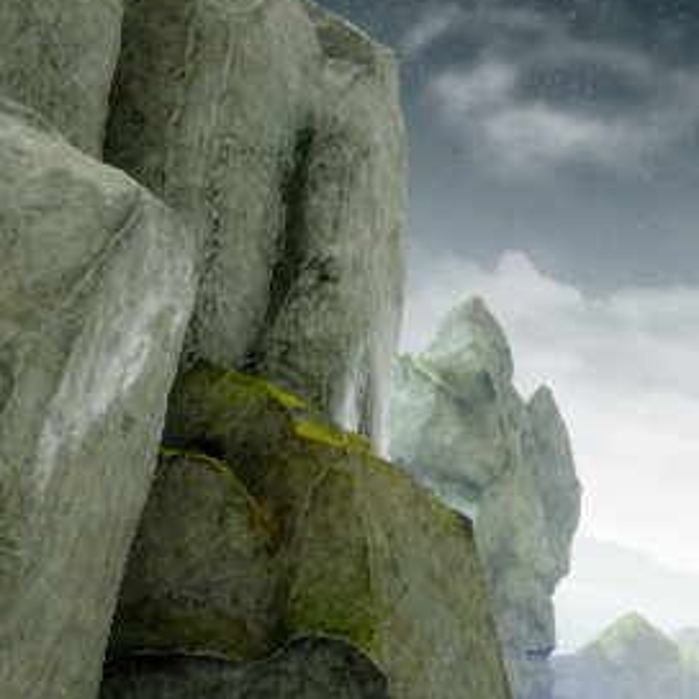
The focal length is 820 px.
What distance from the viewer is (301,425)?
9.70 metres

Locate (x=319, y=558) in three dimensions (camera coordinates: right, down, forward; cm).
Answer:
(-27, 198, 839)

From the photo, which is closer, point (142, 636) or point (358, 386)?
point (142, 636)

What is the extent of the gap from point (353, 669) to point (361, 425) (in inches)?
261

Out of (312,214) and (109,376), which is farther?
(312,214)

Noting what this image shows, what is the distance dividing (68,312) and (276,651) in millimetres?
4180

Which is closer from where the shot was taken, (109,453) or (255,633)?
(109,453)

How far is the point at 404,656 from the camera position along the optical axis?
8.41 metres

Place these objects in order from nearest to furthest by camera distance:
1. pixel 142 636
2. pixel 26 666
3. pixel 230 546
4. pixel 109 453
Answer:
pixel 26 666
pixel 109 453
pixel 142 636
pixel 230 546

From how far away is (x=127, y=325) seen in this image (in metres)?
5.73

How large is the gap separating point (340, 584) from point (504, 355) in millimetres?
60368

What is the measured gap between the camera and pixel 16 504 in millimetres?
4708

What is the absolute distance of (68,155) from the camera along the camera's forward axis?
5.80m

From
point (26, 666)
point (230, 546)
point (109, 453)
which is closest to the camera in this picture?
point (26, 666)

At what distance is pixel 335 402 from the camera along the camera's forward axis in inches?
499

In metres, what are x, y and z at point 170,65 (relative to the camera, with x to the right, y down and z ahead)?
(-2.40, -3.89, 10.86)

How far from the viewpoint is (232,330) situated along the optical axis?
11768 millimetres

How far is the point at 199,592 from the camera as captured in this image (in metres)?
8.01

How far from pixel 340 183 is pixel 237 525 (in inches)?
262

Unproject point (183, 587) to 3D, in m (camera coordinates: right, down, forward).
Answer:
(-1.50, 2.11, 7.96)

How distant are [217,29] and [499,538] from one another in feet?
164

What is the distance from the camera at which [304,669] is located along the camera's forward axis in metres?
7.90

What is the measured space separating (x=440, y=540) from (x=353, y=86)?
8.66 metres
